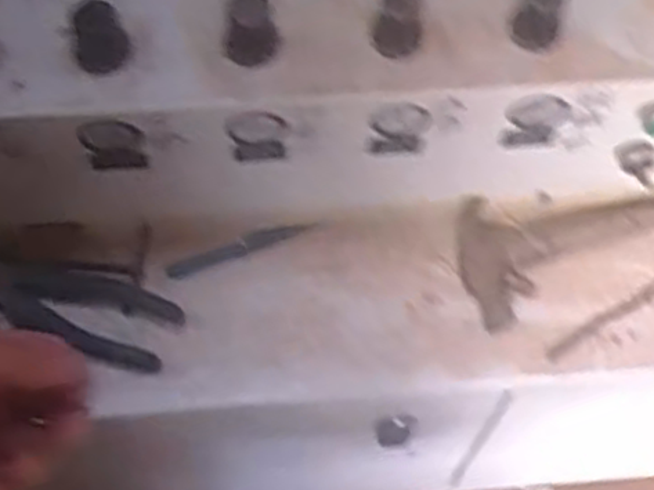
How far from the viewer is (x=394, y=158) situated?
705mm

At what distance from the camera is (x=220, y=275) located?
0.777 meters

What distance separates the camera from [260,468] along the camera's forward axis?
0.932 metres

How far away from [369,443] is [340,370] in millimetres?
148

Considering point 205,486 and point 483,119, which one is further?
point 205,486

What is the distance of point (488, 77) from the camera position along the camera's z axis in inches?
24.89

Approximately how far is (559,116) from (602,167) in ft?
0.309

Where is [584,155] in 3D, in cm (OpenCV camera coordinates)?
(19.6, -6.9, 71.8)

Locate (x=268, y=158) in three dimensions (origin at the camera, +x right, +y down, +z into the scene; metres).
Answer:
(-0.041, -0.064, 0.695)

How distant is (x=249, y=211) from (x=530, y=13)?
27.9 cm

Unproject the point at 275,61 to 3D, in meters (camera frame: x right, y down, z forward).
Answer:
(-0.034, -0.124, 0.640)

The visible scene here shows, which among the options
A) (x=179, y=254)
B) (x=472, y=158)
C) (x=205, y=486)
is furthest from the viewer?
(x=205, y=486)

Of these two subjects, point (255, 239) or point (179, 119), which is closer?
point (179, 119)

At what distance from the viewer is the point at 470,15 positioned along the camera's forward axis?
0.650 metres

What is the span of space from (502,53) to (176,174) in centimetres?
25.1

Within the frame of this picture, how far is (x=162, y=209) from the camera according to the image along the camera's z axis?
76.1 cm

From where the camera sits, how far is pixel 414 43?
0.641 m

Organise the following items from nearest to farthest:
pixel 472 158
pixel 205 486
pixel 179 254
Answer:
pixel 472 158, pixel 179 254, pixel 205 486

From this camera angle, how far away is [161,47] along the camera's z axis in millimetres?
633

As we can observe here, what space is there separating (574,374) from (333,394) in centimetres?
19.0

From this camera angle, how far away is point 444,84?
24.75 inches

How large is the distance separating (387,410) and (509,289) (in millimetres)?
139
